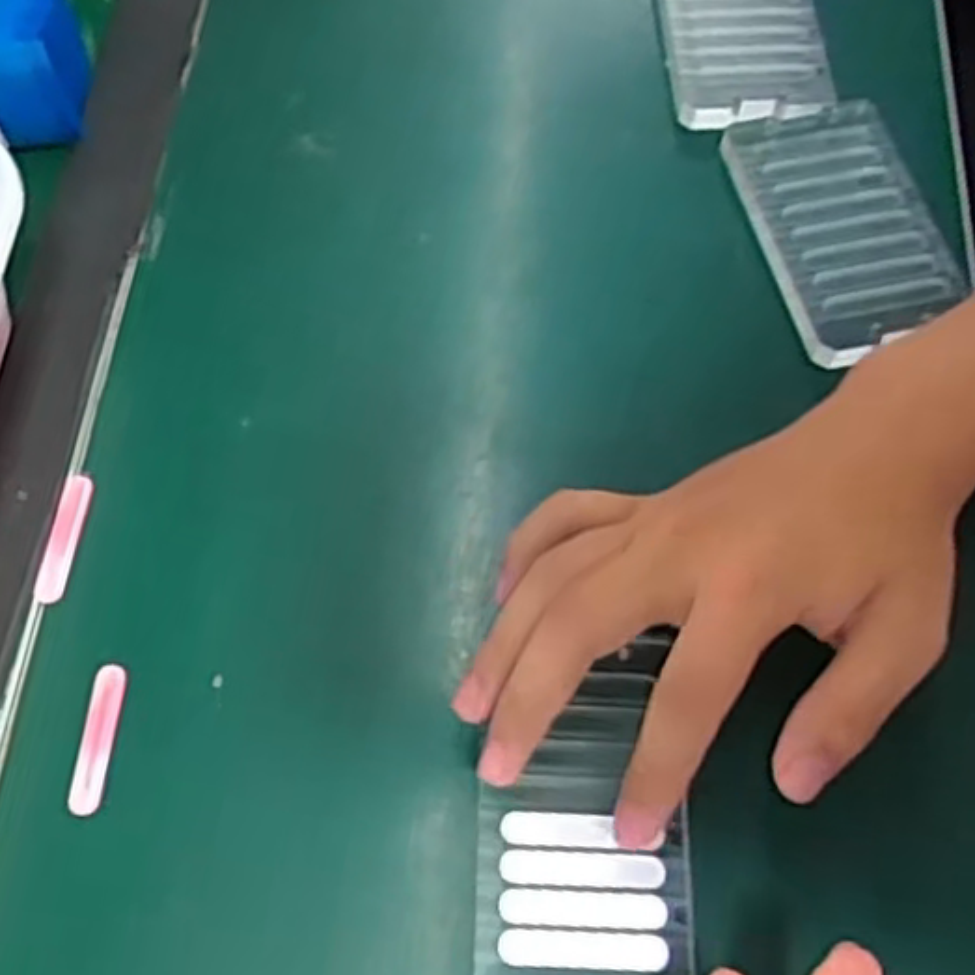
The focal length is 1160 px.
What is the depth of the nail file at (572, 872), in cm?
36.5
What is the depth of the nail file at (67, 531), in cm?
43.0
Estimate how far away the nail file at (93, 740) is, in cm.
39.5
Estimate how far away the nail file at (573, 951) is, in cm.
35.5
